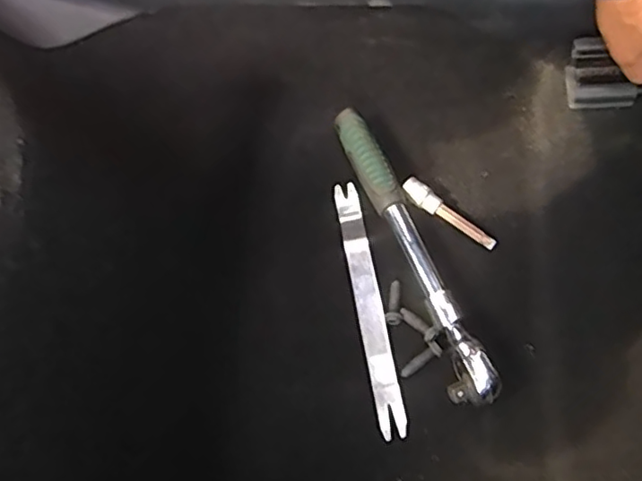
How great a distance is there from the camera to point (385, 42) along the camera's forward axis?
576 mm

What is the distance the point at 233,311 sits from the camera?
532 mm

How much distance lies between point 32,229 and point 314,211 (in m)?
0.272

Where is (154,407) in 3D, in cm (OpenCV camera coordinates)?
(-11.3, 11.7, 43.8)

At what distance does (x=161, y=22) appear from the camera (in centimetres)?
58.4

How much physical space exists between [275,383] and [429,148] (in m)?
0.272

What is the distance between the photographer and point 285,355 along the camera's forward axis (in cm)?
53.7

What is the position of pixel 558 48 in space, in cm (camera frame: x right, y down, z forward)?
(22.3, -18.0, 55.3)

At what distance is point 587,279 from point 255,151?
331mm

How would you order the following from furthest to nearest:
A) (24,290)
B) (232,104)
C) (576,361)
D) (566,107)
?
(232,104), (566,107), (576,361), (24,290)

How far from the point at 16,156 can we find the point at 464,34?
0.376 m

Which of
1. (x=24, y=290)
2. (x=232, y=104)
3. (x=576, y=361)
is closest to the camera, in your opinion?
(x=24, y=290)

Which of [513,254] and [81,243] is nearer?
[81,243]

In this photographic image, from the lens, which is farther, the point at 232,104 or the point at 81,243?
the point at 232,104

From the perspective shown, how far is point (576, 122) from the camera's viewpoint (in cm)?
53.5

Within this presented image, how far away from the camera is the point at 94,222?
415mm

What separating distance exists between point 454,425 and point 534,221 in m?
0.200

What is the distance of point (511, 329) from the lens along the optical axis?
20.31 inches

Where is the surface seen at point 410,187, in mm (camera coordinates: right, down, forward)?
(85, -50, 569)

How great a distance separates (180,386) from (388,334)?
176 mm

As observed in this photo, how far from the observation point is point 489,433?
48.8cm

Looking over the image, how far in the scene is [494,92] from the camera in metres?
0.608
